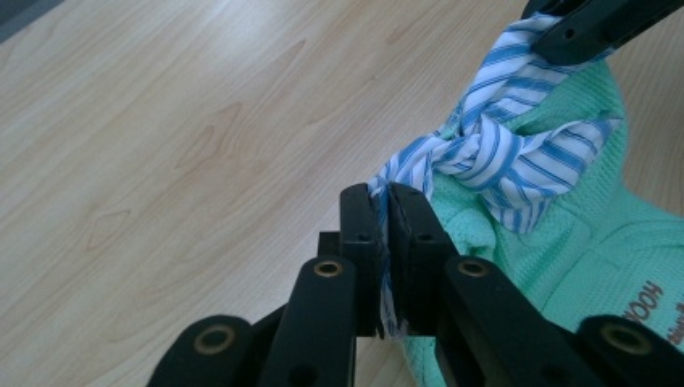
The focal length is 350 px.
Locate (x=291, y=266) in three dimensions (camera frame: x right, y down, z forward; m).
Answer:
(-0.029, 0.042, 0.200)

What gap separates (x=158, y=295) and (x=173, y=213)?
0.160 ft

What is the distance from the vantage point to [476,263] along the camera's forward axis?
7.1cm

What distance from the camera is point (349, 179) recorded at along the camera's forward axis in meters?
0.220

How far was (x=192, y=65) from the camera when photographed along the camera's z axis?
0.257 meters

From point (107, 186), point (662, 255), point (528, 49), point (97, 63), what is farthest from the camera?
point (97, 63)

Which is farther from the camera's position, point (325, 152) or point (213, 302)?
point (325, 152)

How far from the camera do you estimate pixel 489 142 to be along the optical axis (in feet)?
0.336

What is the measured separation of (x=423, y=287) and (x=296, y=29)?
24.8 centimetres

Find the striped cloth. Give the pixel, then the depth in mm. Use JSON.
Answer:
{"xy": [499, 137], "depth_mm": 101}

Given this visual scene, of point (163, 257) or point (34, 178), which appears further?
point (34, 178)

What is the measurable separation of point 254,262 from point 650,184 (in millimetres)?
246

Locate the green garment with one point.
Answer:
(589, 242)

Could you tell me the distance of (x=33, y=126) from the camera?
239 mm

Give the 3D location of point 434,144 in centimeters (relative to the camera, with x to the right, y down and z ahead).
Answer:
(2.7, -1.4, 10.1)

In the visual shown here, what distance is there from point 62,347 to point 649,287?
1.037 feet

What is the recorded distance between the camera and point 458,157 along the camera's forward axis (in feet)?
0.330

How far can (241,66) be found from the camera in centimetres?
25.5

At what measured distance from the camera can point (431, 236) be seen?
7.6cm
